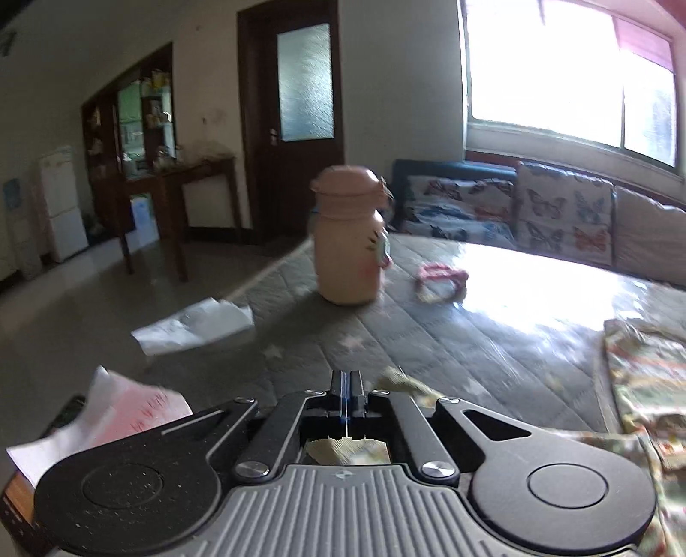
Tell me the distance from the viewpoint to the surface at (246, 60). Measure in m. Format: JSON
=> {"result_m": 1.86}
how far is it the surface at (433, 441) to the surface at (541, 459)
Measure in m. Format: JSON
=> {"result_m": 0.03}
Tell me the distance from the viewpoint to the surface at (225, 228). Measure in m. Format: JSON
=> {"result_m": 2.65}
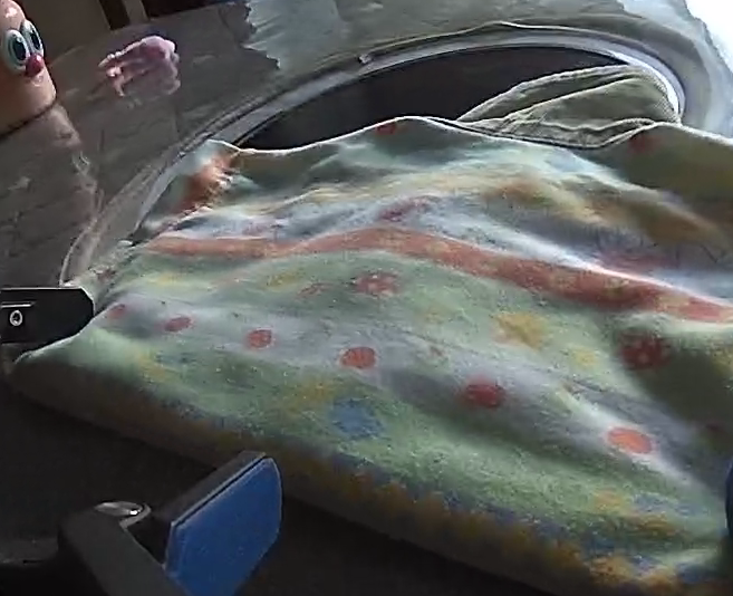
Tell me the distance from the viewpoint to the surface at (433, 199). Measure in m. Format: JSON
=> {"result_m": 0.26}
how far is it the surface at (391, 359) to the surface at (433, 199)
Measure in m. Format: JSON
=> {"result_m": 0.07}
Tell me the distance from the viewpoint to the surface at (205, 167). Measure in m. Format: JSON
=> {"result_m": 0.36}
